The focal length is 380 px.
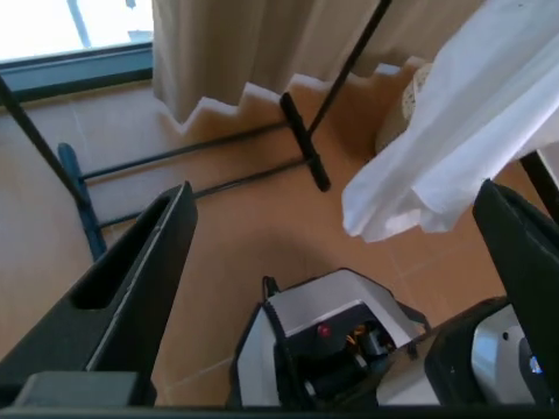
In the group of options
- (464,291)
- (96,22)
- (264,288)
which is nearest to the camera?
(264,288)

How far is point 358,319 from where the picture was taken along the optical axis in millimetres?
1007

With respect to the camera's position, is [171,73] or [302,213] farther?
[302,213]

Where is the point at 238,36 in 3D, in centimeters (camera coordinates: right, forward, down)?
(-11.2, 105.9, -47.5)

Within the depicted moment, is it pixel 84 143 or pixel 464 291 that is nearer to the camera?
pixel 84 143

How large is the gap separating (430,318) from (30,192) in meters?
1.36

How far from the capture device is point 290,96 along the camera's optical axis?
148.4 centimetres

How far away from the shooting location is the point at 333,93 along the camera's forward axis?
3.698 ft

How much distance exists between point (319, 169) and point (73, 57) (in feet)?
2.84

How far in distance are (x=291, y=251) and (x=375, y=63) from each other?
81.4 centimetres

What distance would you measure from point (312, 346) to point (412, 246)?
2.149ft

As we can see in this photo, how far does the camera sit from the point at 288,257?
1293mm

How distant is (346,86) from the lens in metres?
1.57

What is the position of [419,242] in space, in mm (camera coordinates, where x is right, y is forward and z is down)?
(541, 1436, 128)

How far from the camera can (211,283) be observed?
1212mm

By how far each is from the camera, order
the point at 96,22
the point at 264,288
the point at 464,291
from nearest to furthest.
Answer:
the point at 264,288, the point at 96,22, the point at 464,291

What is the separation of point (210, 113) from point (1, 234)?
0.72 metres

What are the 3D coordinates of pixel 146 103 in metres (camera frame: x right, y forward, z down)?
(-0.448, 1.326, -0.360)

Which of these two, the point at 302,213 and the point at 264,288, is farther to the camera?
the point at 302,213

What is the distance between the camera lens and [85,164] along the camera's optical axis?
1.22 meters

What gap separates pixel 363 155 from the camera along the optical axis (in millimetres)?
1489

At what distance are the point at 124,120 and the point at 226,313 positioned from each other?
71.0 cm

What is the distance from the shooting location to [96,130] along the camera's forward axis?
4.121 feet
